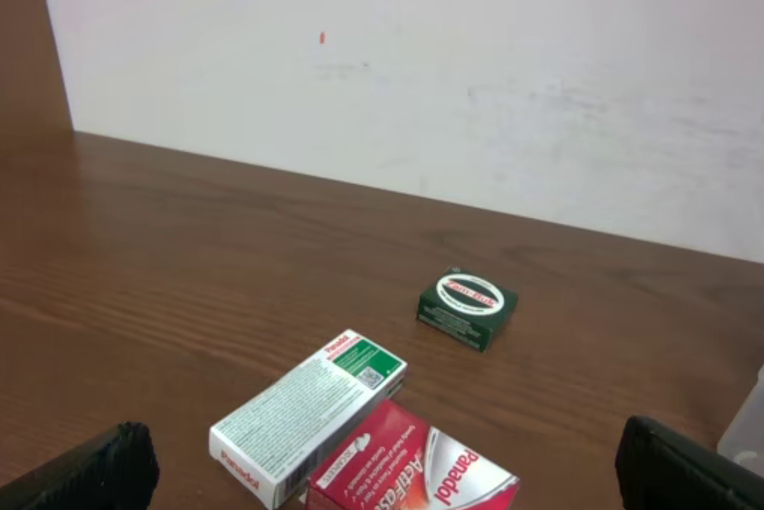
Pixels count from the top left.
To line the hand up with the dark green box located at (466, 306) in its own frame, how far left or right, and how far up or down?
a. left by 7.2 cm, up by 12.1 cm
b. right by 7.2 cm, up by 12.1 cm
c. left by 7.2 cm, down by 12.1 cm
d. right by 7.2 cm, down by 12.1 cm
d.
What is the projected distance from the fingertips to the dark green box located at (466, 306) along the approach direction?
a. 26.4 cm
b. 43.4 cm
a.
